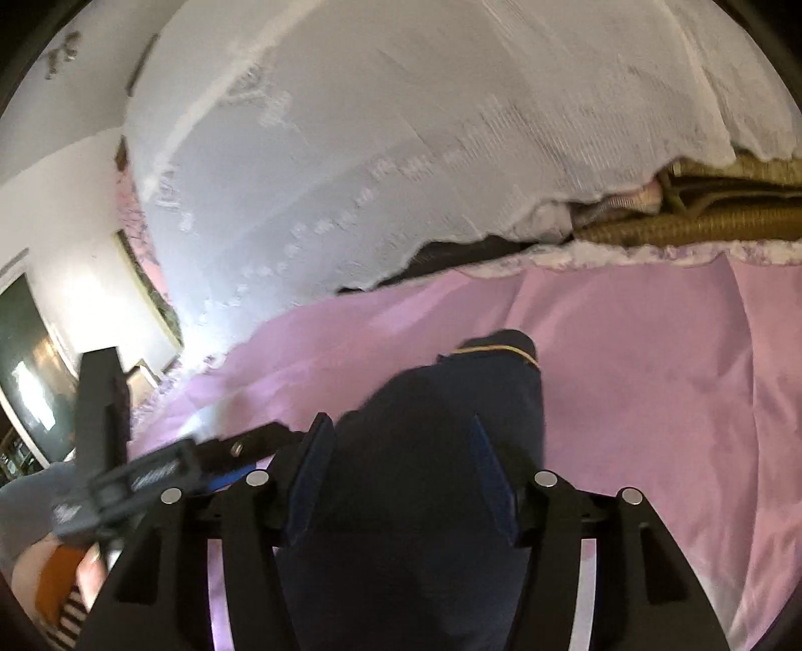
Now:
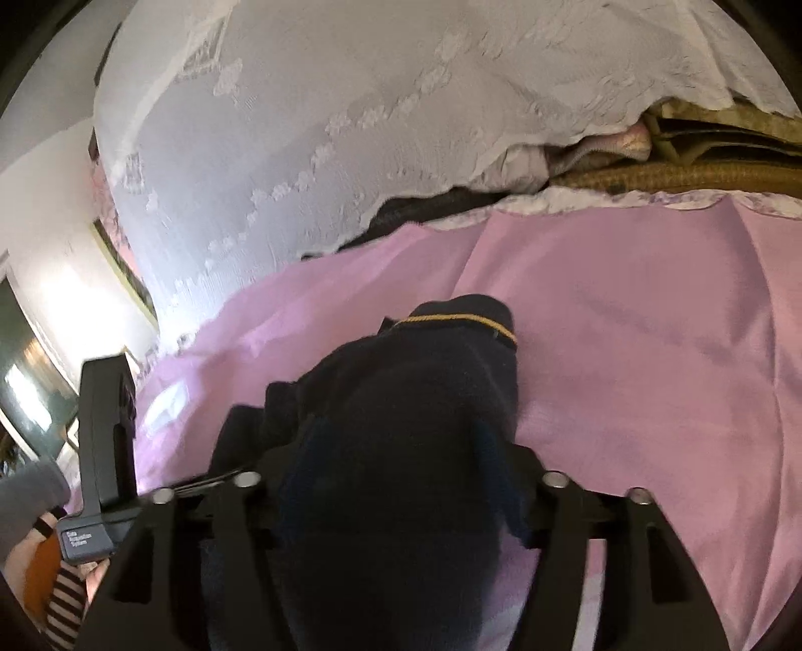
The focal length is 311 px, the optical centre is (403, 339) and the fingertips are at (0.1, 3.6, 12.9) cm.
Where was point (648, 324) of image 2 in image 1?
[652, 363]
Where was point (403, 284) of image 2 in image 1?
[450, 327]
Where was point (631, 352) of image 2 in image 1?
[637, 387]
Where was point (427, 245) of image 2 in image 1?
[469, 291]
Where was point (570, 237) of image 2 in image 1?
[594, 292]
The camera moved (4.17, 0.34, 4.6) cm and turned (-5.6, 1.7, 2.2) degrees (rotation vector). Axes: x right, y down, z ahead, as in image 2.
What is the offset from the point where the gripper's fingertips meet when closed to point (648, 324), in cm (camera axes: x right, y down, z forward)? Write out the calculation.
Match in image 1: (652, 363)
Lens distortion: too large to triangulate
Depth by eye: about 13.8 cm
Right of the camera: about 14.2 cm
Down from the camera: about -0.9 cm
From the fingertips = (right, down, depth) - fingertips = (14.2, -0.9, 13.8) - (0.1, 3.6, 12.9) = (14.1, -4.5, 0.9) cm
Between the fingers? no
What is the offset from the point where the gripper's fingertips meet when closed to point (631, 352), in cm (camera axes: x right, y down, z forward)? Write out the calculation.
Match in image 1: (637, 387)
Lens distortion: too large to triangulate
Depth by eye: about 13.6 cm
Right of the camera: about 12.5 cm
Down from the camera: about 0.8 cm
From the fingertips = (right, down, depth) - fingertips = (12.5, 0.8, 13.6) - (0.1, 3.6, 12.9) = (12.4, -2.8, 0.7) cm
Between the fingers? no
